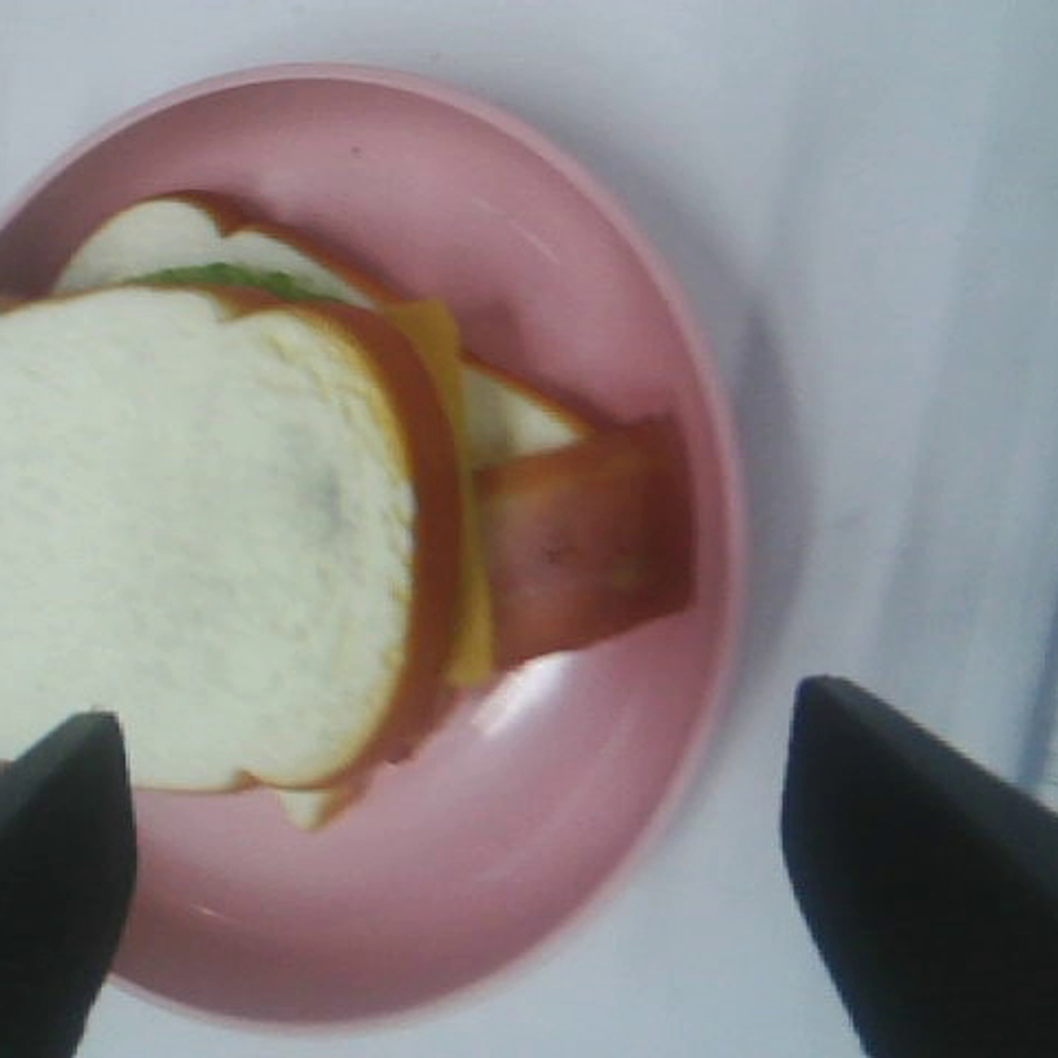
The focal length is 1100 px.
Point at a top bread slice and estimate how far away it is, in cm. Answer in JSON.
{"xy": [168, 508], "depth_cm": 21.3}
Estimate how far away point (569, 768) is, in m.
0.242
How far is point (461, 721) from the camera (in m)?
0.250
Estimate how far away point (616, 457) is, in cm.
21.8
